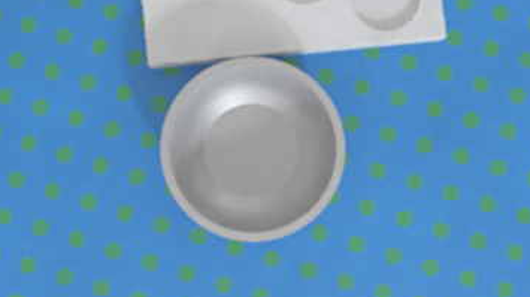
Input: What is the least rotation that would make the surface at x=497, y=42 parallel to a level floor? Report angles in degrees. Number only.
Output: 0
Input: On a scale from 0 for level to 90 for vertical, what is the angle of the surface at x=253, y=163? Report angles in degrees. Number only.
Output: 0
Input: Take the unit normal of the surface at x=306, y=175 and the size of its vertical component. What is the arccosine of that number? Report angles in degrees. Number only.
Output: 44
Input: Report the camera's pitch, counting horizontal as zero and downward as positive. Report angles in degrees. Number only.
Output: 87
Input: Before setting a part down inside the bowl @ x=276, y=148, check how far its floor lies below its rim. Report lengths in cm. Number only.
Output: 2.9
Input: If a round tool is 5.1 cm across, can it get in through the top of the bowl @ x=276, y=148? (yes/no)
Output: yes
